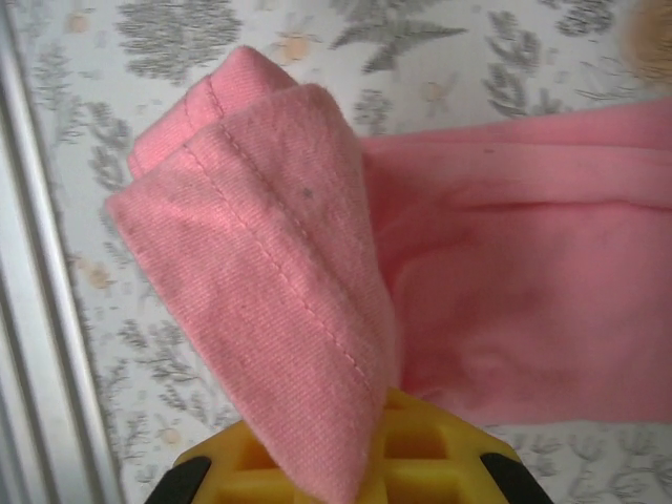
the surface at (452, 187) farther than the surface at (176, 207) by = 120 mm
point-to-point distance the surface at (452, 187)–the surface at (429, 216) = 16 mm
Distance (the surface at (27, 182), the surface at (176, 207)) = 216 mm
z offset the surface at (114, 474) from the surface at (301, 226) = 170 mm
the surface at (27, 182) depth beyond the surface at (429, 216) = 34 mm
